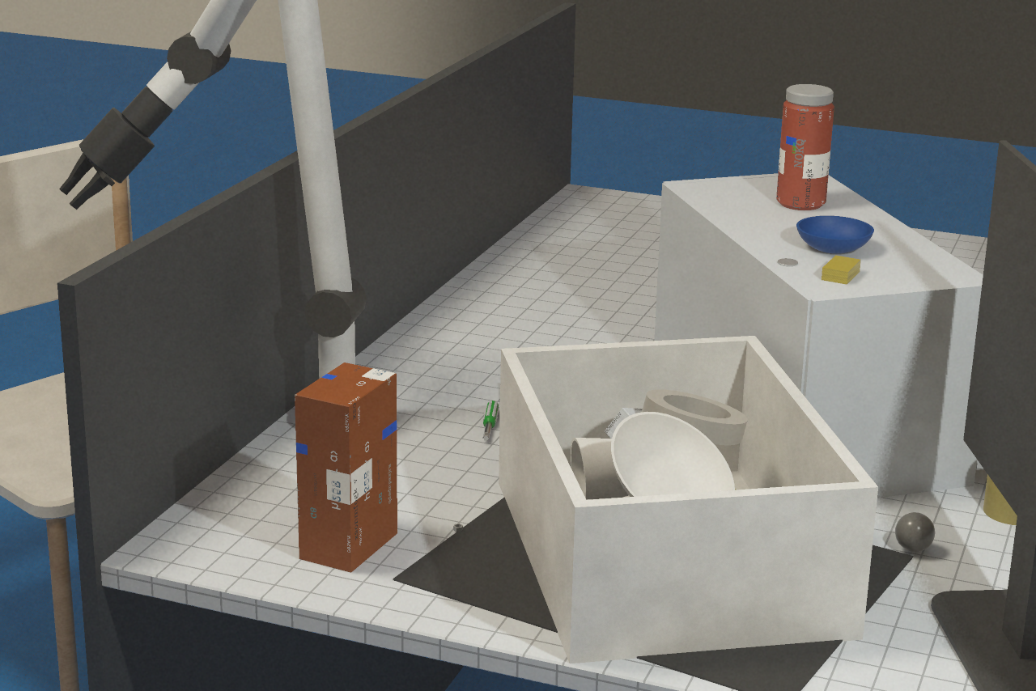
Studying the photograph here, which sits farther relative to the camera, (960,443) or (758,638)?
(960,443)

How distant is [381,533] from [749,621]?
42.4 centimetres

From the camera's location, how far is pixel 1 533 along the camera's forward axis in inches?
139.90

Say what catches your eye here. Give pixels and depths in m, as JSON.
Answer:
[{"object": "box", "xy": [346, 465], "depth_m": 1.921}, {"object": "jar", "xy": [805, 146], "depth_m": 2.301}]

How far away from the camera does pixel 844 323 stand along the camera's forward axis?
6.745 ft

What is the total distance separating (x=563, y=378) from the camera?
6.962 feet

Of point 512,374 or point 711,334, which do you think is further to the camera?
point 711,334

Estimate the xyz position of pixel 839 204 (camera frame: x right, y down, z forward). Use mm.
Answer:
(409, -180, 2366)

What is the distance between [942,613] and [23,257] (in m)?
1.689

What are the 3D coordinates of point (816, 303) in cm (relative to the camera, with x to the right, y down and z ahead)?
(32.7, -4.7, 203.6)

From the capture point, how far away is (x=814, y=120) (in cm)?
228.9

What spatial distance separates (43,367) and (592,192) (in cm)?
166.3

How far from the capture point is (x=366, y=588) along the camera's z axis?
193.7 centimetres

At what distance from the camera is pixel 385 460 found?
1.992 metres

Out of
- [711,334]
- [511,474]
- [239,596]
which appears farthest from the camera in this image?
[711,334]

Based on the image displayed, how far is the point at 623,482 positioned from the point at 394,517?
338 mm

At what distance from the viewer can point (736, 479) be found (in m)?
2.188

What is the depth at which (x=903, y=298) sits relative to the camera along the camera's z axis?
2067 mm
